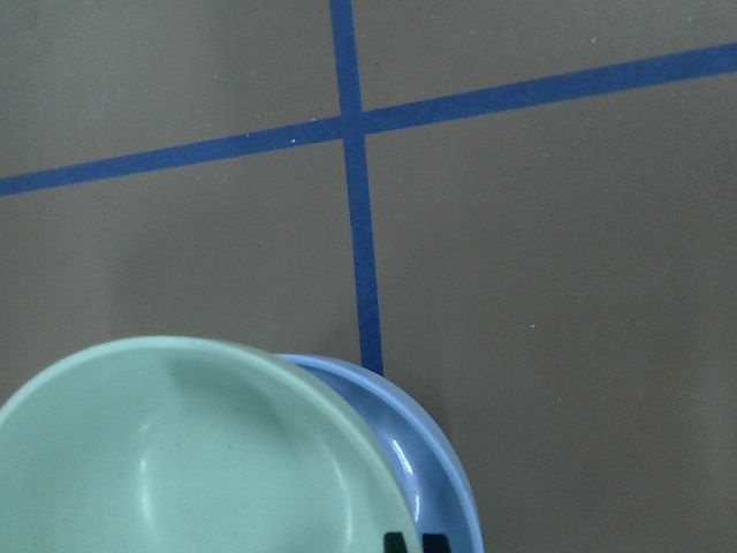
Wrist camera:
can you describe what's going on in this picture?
a pale green bowl is in the lower left, overlapping a blue bowl that's partly hidden. they're over a plain brownish-grey surface with strips of blue tape crossing on it. small dark tips, probably from the gripper, show at the bottom edge.

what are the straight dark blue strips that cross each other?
they look like tape

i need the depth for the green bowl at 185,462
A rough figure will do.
It's about 19 centimeters away.

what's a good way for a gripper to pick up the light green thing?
pinch it by the rim

